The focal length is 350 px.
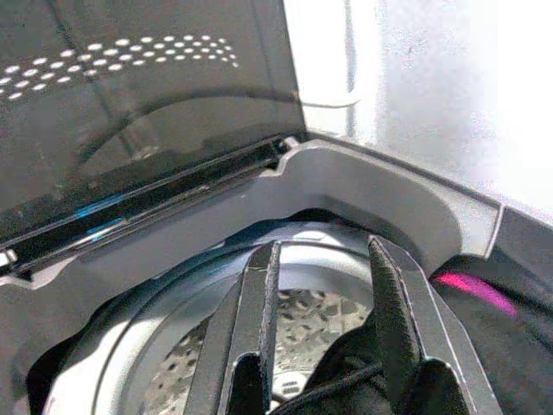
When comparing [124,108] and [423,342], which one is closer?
[423,342]

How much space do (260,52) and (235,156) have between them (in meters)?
0.13

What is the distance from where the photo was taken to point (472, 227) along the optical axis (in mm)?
313

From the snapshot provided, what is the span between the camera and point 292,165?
1.507ft

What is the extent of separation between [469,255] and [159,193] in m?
0.31

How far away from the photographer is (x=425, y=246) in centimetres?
36.2

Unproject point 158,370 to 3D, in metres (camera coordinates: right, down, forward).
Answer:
(-0.166, 0.226, 0.477)

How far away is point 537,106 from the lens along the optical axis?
0.59 metres

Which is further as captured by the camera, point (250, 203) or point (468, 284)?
point (250, 203)

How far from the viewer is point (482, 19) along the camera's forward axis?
60.0 cm

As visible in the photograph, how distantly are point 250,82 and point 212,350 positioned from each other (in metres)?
0.40

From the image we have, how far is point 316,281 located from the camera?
531 millimetres

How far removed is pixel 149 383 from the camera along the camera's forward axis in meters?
0.44

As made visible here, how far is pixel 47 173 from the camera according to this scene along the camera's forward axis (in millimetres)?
337

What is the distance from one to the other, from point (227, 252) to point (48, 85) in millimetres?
291

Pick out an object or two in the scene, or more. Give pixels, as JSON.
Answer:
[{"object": "perforated drum", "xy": [302, 315]}]

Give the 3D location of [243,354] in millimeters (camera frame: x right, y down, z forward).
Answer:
(-7, 29, 67)
